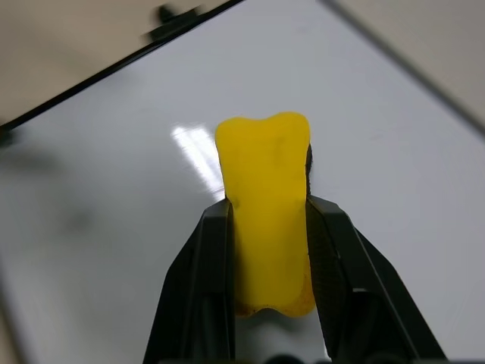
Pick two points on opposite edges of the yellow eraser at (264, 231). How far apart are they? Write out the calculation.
Real size ≈ 6.4 cm
Endpoints: (262, 120), (267, 307)
Apparent size = √((267 - 262)² + (307 - 120)²) = 187 px
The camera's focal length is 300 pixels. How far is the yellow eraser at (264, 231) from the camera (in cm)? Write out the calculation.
Depth = focal length × real size / apparent size = 300 × 6.4 / 187 = 10.3 cm
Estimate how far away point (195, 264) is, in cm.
6.8
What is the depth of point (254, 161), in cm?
10.5
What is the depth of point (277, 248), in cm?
9.5
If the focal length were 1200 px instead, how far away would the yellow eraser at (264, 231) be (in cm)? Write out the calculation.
Depth = focal length × real size / apparent size = 1200 × 6.4 / 187 = 41.1 cm
